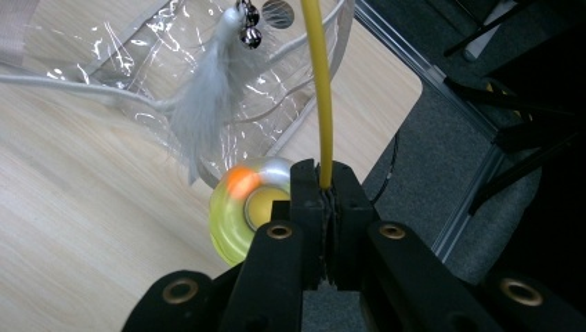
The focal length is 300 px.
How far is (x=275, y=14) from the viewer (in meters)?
0.44

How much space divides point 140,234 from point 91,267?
61 millimetres

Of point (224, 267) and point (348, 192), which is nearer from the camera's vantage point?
point (348, 192)

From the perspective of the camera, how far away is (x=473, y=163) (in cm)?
124.3

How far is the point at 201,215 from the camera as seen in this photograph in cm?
37.6

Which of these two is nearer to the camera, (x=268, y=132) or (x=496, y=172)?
(x=268, y=132)

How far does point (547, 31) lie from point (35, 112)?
199.2 centimetres

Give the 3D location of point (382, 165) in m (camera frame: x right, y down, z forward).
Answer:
(0.340, -0.002, 1.142)

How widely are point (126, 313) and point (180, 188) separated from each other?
153 mm

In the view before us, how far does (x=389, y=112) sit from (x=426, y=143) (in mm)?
838

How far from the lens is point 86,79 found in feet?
1.19

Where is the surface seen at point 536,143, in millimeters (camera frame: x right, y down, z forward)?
(938, -87, 1144)

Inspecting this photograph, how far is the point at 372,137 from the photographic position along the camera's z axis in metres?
0.45

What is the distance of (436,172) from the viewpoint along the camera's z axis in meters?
1.20

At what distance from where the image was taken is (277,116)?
0.41 meters

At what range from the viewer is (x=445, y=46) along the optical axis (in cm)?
129.4

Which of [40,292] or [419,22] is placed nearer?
[40,292]
